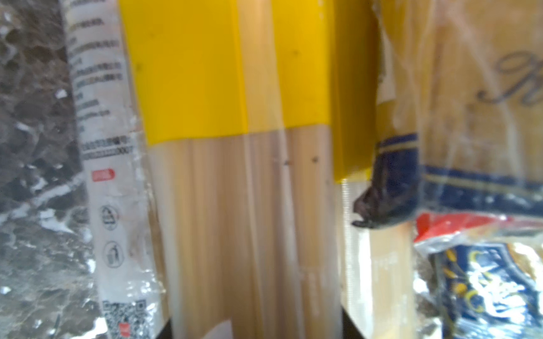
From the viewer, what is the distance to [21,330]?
0.12 metres

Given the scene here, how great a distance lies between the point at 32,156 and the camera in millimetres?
116

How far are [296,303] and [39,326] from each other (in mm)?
168

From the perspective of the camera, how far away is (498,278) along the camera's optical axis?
11.1cm

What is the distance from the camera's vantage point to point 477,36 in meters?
0.05

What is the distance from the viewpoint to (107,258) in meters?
0.09

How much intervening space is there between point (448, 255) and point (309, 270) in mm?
101

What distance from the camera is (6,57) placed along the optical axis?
0.360 ft

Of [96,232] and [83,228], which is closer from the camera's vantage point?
[96,232]

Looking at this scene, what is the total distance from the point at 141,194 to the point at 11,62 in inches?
4.72

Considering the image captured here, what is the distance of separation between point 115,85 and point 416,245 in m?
0.15

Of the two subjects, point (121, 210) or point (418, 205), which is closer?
point (418, 205)

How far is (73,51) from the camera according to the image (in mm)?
83

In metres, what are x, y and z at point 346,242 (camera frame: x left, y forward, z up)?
(-0.033, 0.098, -0.030)

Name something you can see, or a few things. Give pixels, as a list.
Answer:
- yellow-ended pack (239, 218)

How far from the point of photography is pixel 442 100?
0.06 m

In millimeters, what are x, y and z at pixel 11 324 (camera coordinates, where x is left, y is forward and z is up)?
(157, 123, -87)

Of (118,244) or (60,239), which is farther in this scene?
(60,239)
